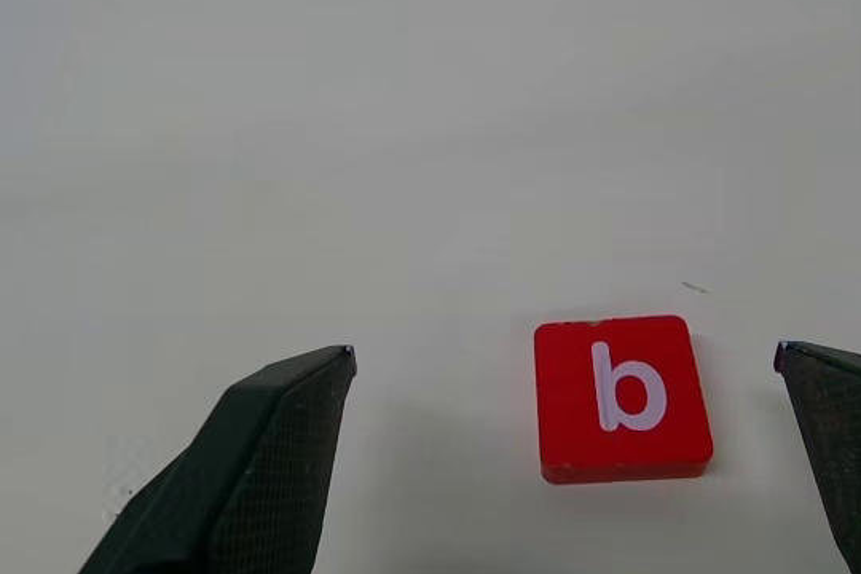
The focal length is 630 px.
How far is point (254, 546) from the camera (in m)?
0.06
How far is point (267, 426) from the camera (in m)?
0.07
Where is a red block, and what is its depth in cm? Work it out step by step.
Pixel: (622, 404)
Endpoints: (537, 405), (701, 394)
Size in the image = √((701 − 537)² + (405 − 394)²) = 164 px
True size ≈ 3.1 cm
Distance = focal length × true size ÷ size in the image = 630 × 3.1 ÷ 164 = 11.9 cm
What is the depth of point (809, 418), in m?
0.09
